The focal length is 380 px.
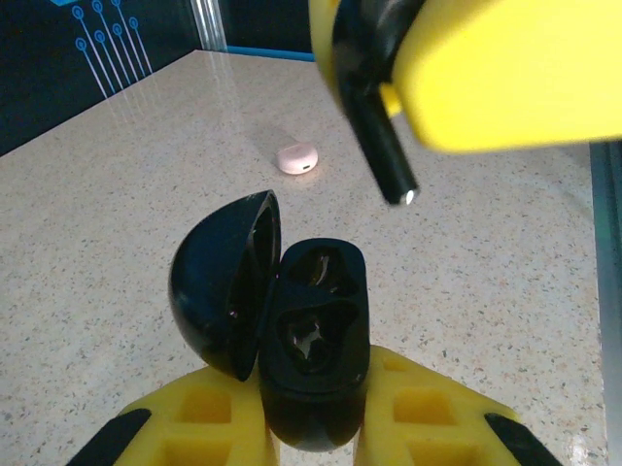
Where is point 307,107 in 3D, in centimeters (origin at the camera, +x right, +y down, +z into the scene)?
(-0.5, -18.4, 55.5)

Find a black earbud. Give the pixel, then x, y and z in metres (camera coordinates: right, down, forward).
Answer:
[381,146], at (0.009, -0.011, 0.050)

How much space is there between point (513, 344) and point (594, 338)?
5.7 centimetres

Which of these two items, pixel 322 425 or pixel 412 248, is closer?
pixel 322 425

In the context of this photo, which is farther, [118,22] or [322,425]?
[118,22]

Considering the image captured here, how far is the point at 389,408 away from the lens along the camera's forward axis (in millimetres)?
62

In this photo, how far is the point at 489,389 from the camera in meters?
0.246

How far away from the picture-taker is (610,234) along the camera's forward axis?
345 mm

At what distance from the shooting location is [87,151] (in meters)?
0.508

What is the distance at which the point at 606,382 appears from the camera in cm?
24.6

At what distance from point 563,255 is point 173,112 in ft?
1.763

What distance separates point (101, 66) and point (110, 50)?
0.032m

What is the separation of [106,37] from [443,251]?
62.7cm

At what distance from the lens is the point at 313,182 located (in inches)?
16.62

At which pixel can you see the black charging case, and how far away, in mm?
(313, 321), 76 mm

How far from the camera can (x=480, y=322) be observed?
28.1 cm

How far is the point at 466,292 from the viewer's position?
0.302 meters

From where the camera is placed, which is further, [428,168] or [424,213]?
[428,168]

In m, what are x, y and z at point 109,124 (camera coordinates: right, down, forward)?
(-0.301, -0.161, 0.561)
